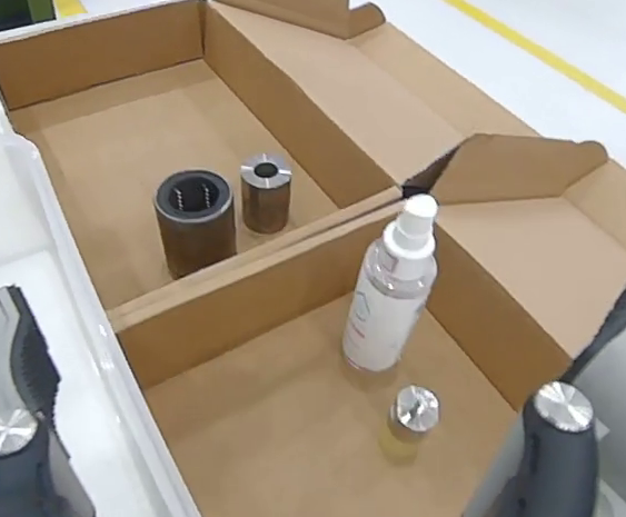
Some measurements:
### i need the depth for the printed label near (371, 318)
Around 12.1 inches

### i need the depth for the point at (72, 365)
Around 13.4 inches

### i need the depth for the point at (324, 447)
Around 12.6 inches

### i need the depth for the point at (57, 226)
Around 11.3 inches

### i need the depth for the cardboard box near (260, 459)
Around 12.3 inches

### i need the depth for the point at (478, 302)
Around 13.4 inches

